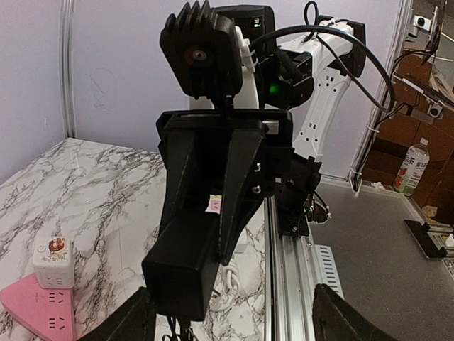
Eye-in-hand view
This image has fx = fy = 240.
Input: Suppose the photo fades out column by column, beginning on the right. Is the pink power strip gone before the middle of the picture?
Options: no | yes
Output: no
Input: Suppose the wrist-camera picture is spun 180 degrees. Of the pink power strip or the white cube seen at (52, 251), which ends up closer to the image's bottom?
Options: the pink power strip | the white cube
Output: the white cube
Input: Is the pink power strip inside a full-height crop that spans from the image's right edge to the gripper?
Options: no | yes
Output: no
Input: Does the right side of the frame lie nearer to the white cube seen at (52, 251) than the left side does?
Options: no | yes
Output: no
